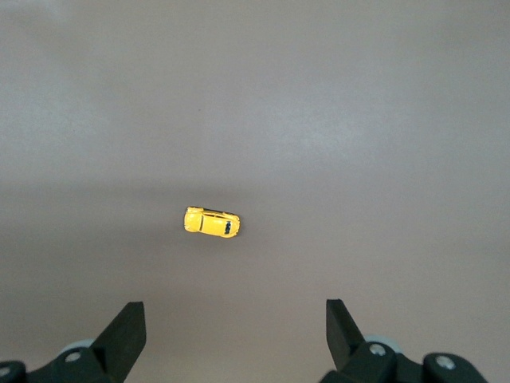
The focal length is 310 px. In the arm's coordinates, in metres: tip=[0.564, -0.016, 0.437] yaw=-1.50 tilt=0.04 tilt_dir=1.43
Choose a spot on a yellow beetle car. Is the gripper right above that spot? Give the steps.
Yellow beetle car: at (213, 223)
Going straight down, the gripper lands at: (257, 199)
Error right in the image ~ -0.082 m
Error up in the image ~ -0.039 m
Image right, in the arm's axes = (cos(yaw), sin(yaw)) = (cos(-1.50), sin(-1.50)) = (0.071, -0.997)
Image up, in the arm's axes = (-sin(yaw), cos(yaw)) = (0.997, 0.071)
Move = error right * image right + error up * image up = -0.082 * (0.071, -0.997) + (-0.039) * (0.997, 0.071) = (-0.045, 0.079) m
New position = tip + move = (0.564, -0.016) + (-0.045, 0.079) = (0.519, 0.063) m
Distance to move = sqrt((-0.045)**2 + 0.079**2) = 0.091 m
Lined up (within 0.02 m)? 0.091 >= 0.02, so no
